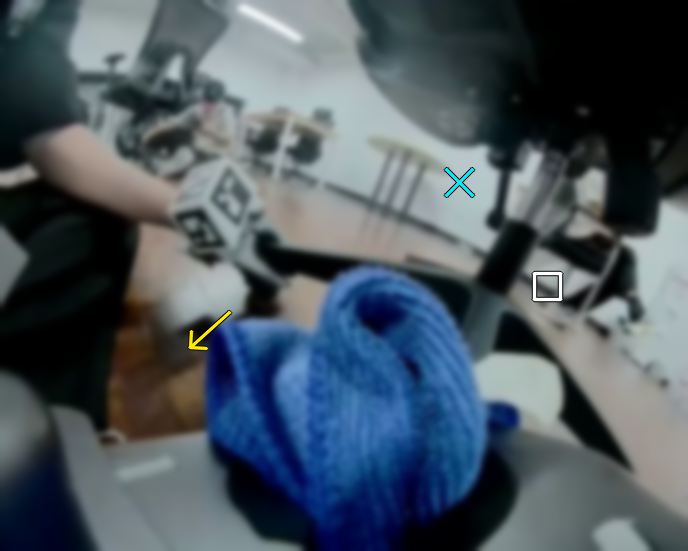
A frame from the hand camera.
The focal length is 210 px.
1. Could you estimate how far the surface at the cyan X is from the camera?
226cm
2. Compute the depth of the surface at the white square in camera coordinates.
178cm
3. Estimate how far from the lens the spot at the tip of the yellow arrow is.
24cm
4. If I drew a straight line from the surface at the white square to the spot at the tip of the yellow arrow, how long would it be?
292cm
